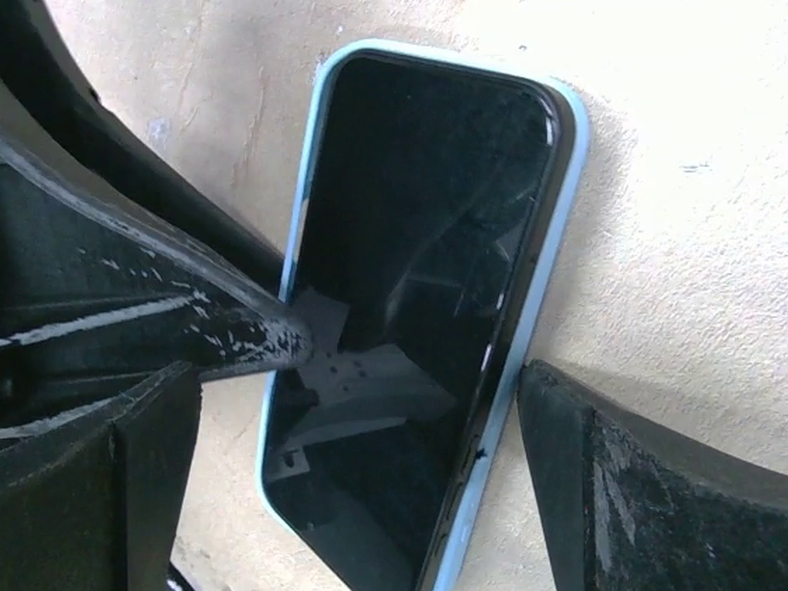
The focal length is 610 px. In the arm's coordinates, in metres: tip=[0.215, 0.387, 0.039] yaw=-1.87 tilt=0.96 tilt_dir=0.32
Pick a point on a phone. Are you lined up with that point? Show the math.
Phone: pixel (447, 139)
Where the gripper would land if it went straight down: (388, 363)
Gap right in the picture ≈ 0.018 m
Gap up in the picture ≈ 0.056 m
Picture right, in the arm's axes = (cos(yaw), sin(yaw)) = (cos(-1.87), sin(-1.87)) = (-0.295, -0.956)
Picture up, in the arm's axes = (-sin(yaw), cos(yaw)) = (0.956, -0.295)
Move = gap right × picture right + gap up × picture up = 0.018 × (-0.295, -0.956) + 0.056 × (0.956, -0.295) = (0.048, -0.034) m
New position = tip + move = (0.215, 0.387) + (0.048, -0.034) = (0.263, 0.353) m
Distance to move = √(0.048² + (-0.034)²) = 0.059 m
Lined up (within 0.02 m)? 0.059 ≥ 0.02, so no
